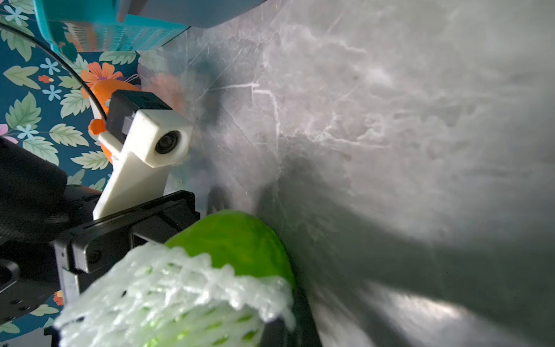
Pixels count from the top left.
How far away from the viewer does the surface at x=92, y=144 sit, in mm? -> around 603 mm
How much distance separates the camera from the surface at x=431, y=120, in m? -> around 0.068 m
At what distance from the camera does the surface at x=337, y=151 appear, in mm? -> around 98 mm
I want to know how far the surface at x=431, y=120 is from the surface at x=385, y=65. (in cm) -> around 2.4 cm
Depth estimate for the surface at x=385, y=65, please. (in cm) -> around 7.9 cm
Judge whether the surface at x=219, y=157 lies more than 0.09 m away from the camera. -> yes
